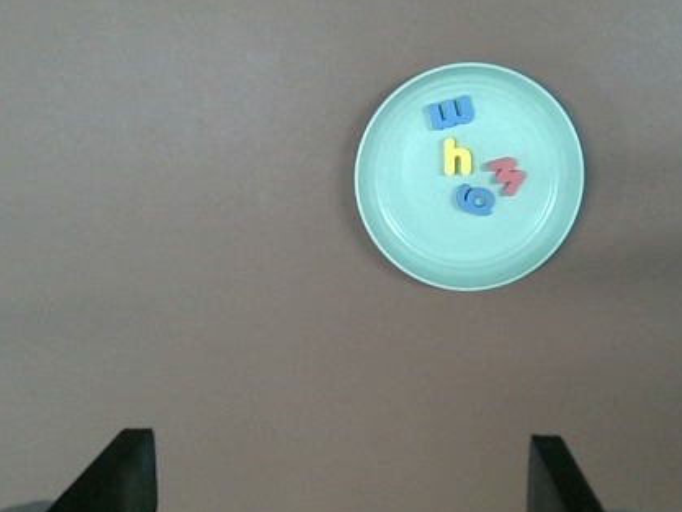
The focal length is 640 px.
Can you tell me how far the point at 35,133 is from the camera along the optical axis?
0.605 meters

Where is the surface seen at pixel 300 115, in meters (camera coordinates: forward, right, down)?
(0.574, -0.037, -0.128)

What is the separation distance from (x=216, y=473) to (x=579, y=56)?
0.533 meters

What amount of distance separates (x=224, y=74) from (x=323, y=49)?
0.302ft

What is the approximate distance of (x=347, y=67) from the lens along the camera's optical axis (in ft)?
1.839

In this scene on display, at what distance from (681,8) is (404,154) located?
27.1cm

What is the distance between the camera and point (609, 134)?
1.797 ft

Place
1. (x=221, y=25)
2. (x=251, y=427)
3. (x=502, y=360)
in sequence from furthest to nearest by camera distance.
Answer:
(x=251, y=427), (x=502, y=360), (x=221, y=25)

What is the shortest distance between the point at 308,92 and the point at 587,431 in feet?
1.374

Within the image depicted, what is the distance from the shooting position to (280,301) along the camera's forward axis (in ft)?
2.016

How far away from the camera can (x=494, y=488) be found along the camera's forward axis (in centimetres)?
63.2

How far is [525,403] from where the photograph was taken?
610 mm

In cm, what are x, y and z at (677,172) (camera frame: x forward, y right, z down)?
(54.8, 30.4, -7.5)

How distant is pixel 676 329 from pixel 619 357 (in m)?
0.059

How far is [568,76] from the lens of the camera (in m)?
0.541

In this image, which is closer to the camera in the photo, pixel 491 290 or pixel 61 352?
pixel 491 290

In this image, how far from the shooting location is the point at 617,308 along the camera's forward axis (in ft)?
1.904

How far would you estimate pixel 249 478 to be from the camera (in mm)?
659

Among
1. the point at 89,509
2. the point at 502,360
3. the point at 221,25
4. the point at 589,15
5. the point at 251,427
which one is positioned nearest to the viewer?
the point at 89,509

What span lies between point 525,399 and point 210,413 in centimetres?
31.1

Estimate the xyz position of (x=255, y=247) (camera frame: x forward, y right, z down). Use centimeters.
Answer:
(60.6, -7.9, -0.8)

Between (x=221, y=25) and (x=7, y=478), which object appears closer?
(x=221, y=25)

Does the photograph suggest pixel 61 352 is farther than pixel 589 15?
Yes
